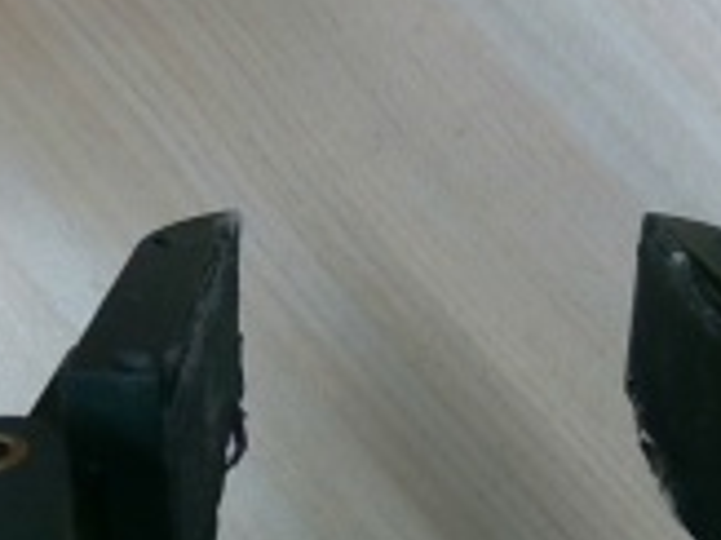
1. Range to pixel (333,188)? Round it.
16 centimetres
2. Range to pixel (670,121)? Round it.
16 centimetres
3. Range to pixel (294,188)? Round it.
16 centimetres
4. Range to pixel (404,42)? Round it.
16 centimetres
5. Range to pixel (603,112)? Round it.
16 centimetres
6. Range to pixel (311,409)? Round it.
15 centimetres
